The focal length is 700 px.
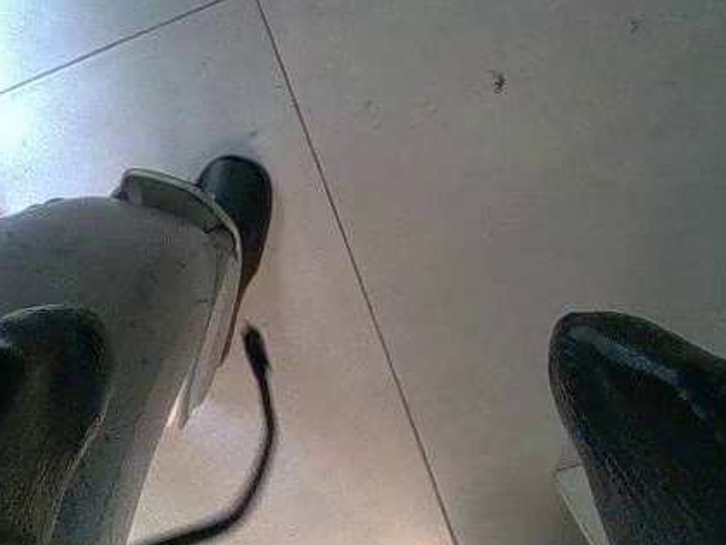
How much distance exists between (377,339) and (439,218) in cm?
11.9

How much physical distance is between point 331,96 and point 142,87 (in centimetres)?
15.7

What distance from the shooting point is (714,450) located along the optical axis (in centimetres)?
7.1

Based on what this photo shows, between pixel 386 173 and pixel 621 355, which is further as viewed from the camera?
pixel 386 173

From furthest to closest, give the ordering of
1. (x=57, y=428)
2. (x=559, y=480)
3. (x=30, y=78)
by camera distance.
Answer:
(x=559, y=480)
(x=30, y=78)
(x=57, y=428)

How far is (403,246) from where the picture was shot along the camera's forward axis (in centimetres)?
60.2

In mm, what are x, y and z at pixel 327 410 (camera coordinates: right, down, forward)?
(-33, 125, 637)

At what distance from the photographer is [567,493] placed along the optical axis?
65.0 centimetres

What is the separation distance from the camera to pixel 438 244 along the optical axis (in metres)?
0.602

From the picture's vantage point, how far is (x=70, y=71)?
56.3 cm

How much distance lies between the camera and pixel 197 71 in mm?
566

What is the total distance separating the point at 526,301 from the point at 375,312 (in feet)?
0.422

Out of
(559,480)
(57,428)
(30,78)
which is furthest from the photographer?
(559,480)

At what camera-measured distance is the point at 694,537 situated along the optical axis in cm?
7.5

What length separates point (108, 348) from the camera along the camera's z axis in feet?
0.347

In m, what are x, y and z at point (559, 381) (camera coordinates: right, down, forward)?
(0.028, 0.015, 0.102)

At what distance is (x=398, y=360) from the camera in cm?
62.6

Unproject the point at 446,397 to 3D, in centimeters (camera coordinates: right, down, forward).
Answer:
(7.4, 11.1, 63.6)

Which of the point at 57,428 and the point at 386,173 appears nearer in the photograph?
the point at 57,428

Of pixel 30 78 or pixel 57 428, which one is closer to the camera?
pixel 57 428

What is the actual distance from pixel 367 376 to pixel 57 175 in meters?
0.322

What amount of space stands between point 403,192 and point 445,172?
3.8 centimetres

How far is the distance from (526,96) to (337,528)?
42.5 centimetres
